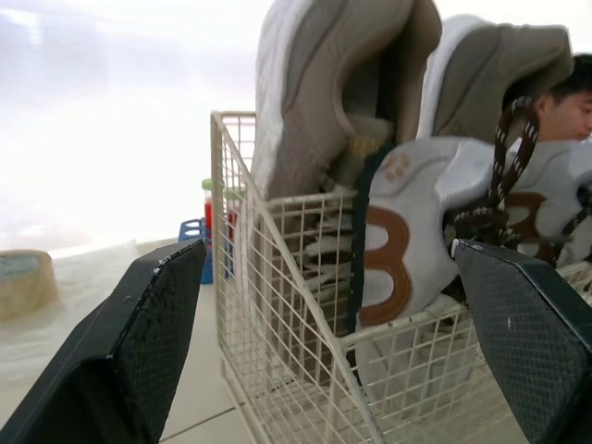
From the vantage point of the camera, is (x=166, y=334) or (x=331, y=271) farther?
(x=331, y=271)

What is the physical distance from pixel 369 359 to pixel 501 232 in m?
0.090

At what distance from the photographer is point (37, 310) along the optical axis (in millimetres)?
397

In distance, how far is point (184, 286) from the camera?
84 mm

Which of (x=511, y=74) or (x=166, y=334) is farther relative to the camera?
(x=511, y=74)

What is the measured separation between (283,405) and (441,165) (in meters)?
0.223

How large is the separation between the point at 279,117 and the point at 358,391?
15.1 centimetres

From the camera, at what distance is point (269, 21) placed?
23.2cm

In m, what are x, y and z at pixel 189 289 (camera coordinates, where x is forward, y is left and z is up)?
(0.088, 0.026, -0.017)

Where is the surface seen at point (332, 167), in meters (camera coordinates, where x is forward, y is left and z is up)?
(0.217, -0.020, 0.031)

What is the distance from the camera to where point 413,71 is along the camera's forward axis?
207 millimetres

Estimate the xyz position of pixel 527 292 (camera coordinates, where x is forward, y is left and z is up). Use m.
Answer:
(0.070, -0.045, -0.014)

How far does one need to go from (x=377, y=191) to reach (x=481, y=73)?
146mm

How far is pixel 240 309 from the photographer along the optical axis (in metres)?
0.255

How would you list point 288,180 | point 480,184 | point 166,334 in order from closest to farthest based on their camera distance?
point 166,334
point 480,184
point 288,180

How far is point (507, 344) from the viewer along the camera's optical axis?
78 mm

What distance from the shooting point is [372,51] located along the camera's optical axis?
181mm

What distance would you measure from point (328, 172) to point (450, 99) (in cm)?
12.7

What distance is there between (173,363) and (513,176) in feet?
0.452

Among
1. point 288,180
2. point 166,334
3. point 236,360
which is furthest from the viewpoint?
point 236,360

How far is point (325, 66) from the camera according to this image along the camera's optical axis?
190 mm

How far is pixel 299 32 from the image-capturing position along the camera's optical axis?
0.206 m
